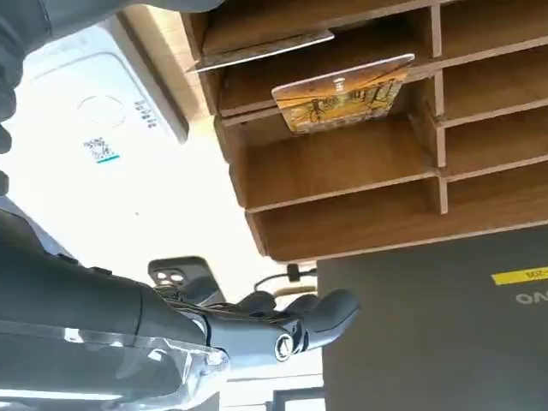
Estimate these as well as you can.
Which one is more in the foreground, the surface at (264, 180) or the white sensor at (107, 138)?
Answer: It looks like the surface at (264, 180) is nearer.
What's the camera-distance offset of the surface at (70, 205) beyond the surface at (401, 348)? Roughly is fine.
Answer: By about 4 inches.
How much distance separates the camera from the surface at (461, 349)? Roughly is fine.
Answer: 10 inches, roughly.
